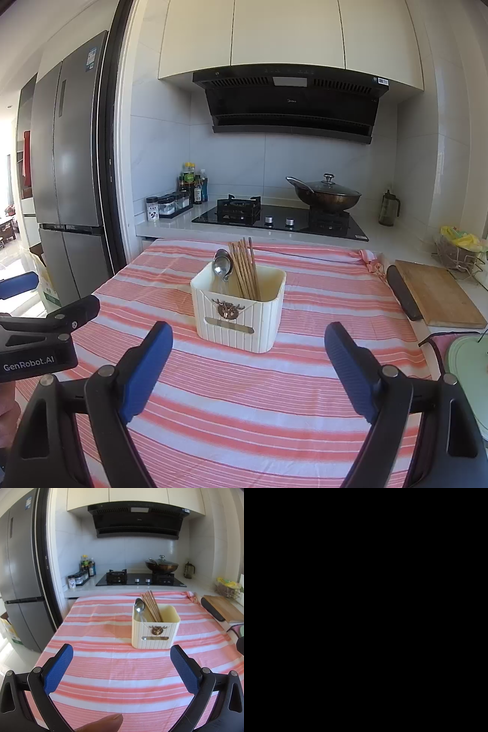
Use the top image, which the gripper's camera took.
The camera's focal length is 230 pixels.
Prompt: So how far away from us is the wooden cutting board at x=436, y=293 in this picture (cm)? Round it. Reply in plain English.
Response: The estimated depth of the wooden cutting board at x=436, y=293 from the camera is 44 centimetres.

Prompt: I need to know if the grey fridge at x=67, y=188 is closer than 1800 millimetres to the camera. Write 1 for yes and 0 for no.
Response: 1

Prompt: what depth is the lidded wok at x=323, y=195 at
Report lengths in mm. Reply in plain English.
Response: The distance from the camera to the lidded wok at x=323, y=195 is 911 millimetres.

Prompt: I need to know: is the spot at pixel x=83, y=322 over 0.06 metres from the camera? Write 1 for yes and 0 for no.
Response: 1

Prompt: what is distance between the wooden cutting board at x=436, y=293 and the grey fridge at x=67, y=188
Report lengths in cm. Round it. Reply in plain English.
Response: distance from the wooden cutting board at x=436, y=293 to the grey fridge at x=67, y=188 is roughly 161 centimetres

